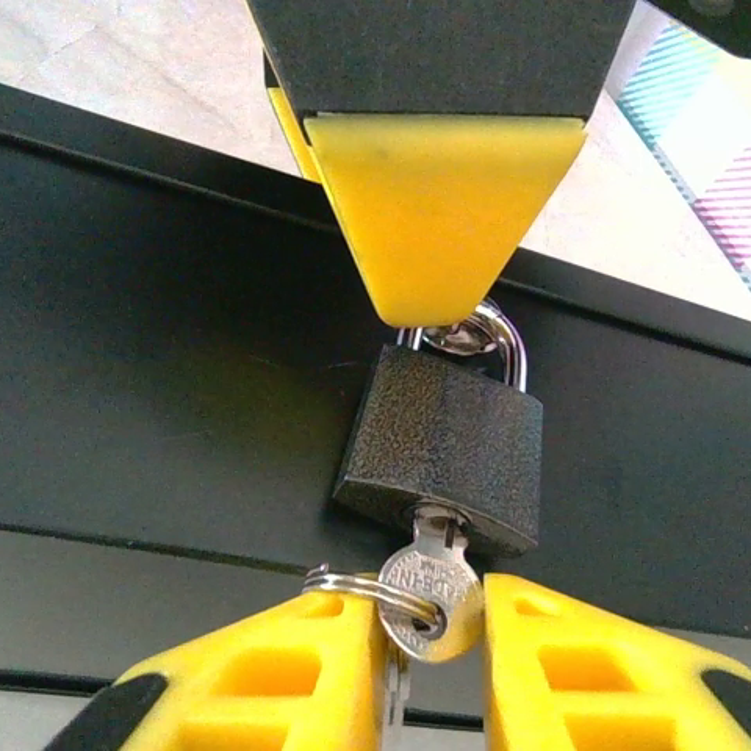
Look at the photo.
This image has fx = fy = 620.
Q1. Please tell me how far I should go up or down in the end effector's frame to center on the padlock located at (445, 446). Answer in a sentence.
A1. Moving 0.022 m up aligns it.

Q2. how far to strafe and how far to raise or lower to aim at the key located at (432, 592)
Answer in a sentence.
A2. It needs 0.000 m right and 0.010 m up.

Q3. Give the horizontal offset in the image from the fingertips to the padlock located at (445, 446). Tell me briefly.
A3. Best guess: 0.002 m right.

